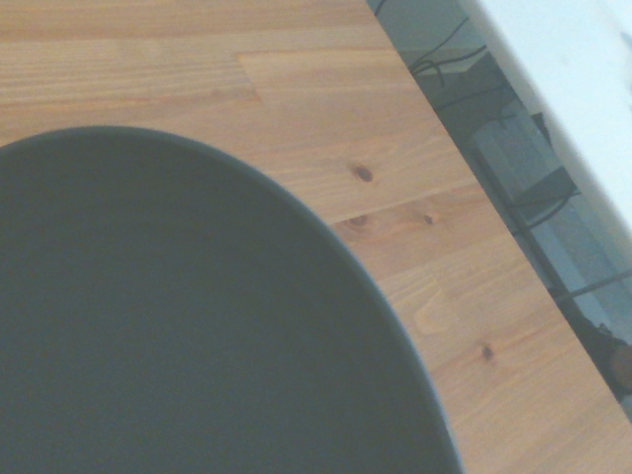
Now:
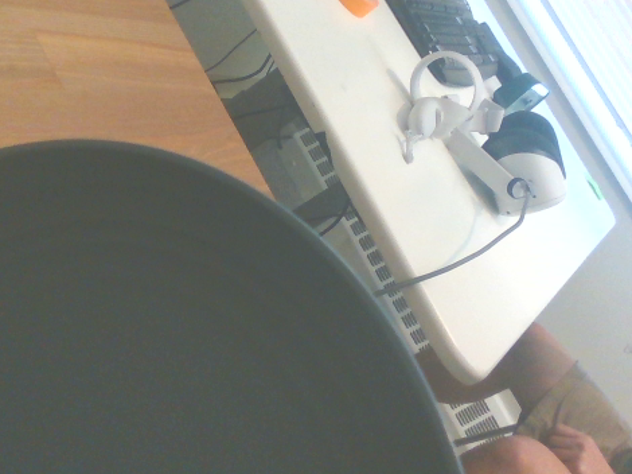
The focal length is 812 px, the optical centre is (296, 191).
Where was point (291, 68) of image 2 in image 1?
[502, 49]
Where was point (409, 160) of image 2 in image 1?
out of view
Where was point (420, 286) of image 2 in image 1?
out of view
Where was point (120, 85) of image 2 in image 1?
[318, 94]
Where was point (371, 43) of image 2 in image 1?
[601, 7]
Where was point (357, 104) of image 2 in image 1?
[581, 78]
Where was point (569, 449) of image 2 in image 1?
out of view
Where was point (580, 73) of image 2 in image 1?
out of view
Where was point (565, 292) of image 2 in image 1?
out of view
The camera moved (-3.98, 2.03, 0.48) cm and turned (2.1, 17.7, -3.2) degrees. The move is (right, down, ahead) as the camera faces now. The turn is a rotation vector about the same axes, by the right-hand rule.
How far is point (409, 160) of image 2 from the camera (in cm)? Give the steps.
Same point in image 1: out of view, so can't triangulate
Estimated depth ≈ 95.0 cm
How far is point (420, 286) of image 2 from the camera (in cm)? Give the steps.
Same point in image 1: out of view, so can't triangulate
Estimated depth ≈ 79.2 cm
